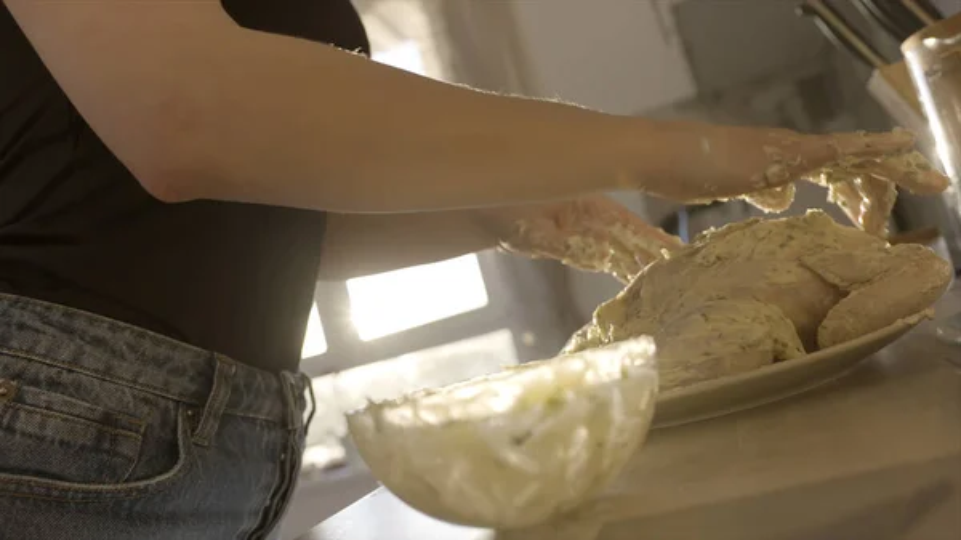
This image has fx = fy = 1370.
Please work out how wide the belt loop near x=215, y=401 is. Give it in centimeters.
around 1.3 cm

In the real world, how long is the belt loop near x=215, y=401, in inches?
around 2.3 in

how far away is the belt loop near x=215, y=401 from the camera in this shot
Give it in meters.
around 0.885 m

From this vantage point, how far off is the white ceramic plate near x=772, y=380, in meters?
around 0.725 m

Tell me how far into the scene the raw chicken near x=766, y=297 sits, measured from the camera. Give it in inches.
around 31.7 in

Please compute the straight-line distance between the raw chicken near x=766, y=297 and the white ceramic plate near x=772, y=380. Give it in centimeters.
around 9.3 cm

